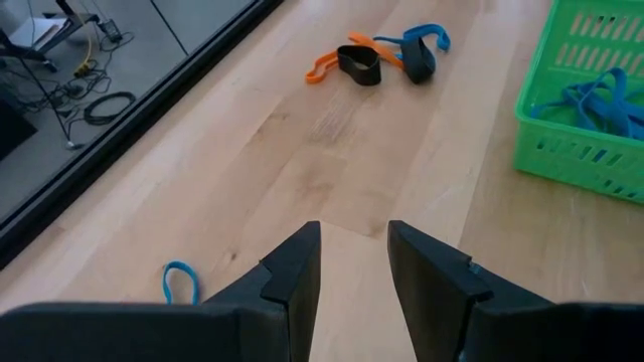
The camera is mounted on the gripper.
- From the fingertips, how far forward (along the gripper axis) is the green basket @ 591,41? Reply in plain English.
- The along-axis distance from the fingertips to the green basket @ 591,41 works out to 18.4 cm.
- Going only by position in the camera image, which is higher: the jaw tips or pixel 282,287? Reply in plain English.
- The jaw tips are higher in the camera image.
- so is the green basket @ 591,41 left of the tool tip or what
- no
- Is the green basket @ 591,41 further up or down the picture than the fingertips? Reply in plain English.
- In the picture, the green basket @ 591,41 appears further up.
